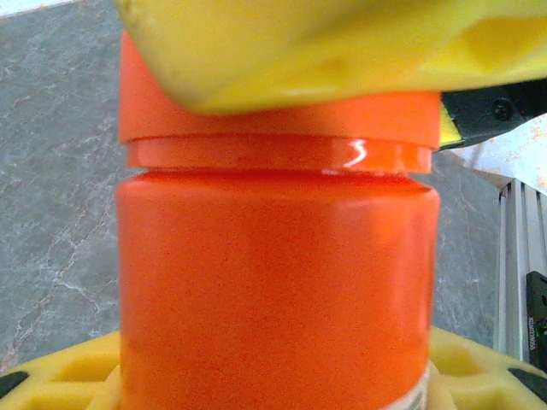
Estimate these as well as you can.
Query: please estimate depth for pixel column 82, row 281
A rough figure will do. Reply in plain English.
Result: I'd estimate 11 inches.
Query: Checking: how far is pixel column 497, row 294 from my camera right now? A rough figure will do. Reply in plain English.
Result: 16 inches or so.
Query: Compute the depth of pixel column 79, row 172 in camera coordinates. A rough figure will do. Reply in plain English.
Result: 13 inches or so.
